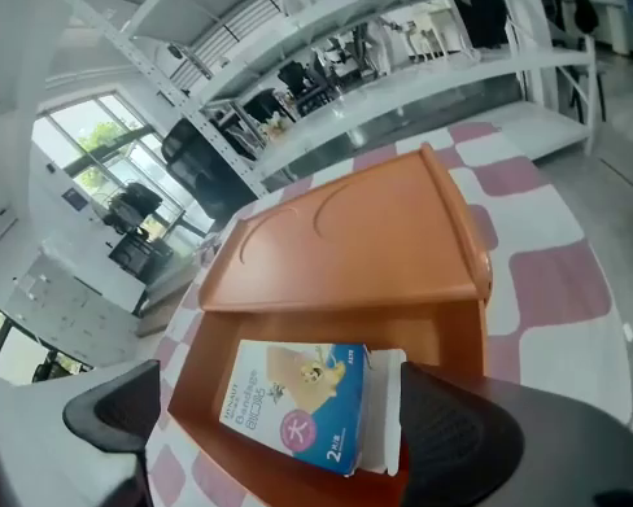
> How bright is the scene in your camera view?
The scene is brightly lit, with strong daylight coming through the window.
> I'd like to know which is nearer the camera: the surface at [406, 301] or the surface at [314, 96]. Tell me briefly.
Closer: the surface at [406, 301]
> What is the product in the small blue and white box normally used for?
It is normally used for covering and protecting small cuts or wounds.
> For this image, determine the depth of the surface at [171, 331]. Tell me briefly.
The surface at [171, 331] sits about 0.323 m away.
> Identify whichever of the surface at [371, 129] and the surface at [258, 184] lies farther from the camera. Tell me briefly.
The surface at [371, 129], by depth.
> How much further from the lens than the small package at [296, 403] is the surface at [241, 337]? Tell me briefly.
By about 0.092 m.
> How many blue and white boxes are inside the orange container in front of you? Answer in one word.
One
